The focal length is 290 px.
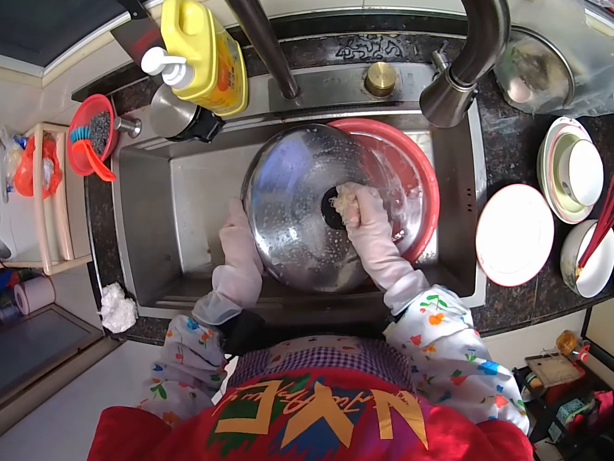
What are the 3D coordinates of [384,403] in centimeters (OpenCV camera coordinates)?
(6.4, 14.9, 20.5)

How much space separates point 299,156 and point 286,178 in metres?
0.04

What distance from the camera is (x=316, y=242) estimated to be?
1.529ft

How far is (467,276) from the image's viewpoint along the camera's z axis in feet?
1.58

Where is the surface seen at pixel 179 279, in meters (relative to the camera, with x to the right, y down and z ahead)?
(-0.351, 0.134, 0.724)

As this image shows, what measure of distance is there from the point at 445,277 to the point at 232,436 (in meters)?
0.56

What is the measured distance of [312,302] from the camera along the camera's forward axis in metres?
0.51

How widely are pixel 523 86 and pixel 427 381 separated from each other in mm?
484

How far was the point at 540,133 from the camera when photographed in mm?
392

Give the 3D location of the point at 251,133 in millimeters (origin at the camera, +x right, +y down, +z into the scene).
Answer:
(-131, -223, 623)

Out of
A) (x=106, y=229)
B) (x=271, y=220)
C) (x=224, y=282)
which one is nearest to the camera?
(x=224, y=282)

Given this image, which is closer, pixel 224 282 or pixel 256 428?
pixel 256 428

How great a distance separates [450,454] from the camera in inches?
6.09

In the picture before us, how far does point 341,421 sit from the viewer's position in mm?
191

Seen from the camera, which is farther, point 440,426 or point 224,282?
point 224,282

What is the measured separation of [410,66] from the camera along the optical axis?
0.41m

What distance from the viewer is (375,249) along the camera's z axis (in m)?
0.41

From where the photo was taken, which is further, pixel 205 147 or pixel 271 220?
pixel 205 147

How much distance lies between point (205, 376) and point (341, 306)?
267 millimetres

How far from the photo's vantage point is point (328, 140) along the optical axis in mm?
486

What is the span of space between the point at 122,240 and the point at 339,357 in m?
0.51

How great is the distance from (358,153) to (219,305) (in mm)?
359

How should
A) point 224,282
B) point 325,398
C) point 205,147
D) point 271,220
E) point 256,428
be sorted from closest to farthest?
1. point 256,428
2. point 325,398
3. point 224,282
4. point 271,220
5. point 205,147
